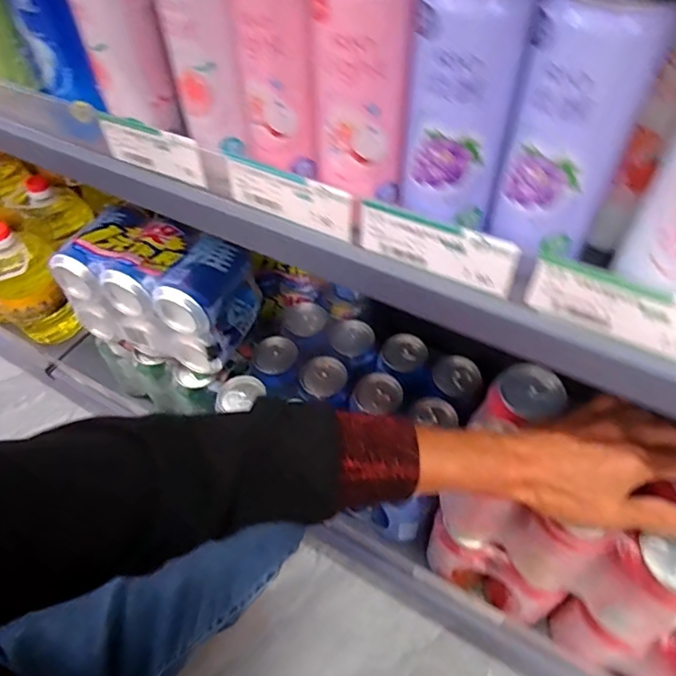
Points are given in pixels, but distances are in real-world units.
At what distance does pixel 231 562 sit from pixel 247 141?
0.983 ft

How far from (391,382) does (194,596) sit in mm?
288

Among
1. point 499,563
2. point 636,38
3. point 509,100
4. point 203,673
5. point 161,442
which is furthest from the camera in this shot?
point 203,673

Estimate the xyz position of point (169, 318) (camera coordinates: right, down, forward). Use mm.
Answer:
(-168, -20, 520)

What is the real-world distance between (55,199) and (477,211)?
2.239 ft

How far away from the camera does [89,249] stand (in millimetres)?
548

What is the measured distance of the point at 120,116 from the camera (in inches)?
15.24

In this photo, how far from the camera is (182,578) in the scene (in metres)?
0.381

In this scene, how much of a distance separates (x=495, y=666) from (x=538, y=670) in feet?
0.161

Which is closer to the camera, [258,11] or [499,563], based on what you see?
[258,11]

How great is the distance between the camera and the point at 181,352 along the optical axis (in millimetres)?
570

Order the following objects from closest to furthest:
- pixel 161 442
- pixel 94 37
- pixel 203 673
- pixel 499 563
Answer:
pixel 161 442, pixel 94 37, pixel 499 563, pixel 203 673

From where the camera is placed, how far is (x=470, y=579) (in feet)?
1.727

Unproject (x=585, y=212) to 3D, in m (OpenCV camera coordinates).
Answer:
(0.132, -0.067, 0.278)

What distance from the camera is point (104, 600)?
380mm

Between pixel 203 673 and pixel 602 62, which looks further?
pixel 203 673

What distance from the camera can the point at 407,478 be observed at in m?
0.341

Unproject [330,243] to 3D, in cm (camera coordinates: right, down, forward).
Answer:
(-0.5, -6.3, 34.6)

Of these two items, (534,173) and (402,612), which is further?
(402,612)

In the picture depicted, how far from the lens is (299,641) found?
0.646m

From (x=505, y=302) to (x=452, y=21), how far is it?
0.486ft

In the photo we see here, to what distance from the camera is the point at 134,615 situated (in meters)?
0.388

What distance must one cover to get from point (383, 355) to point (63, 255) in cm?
36.4
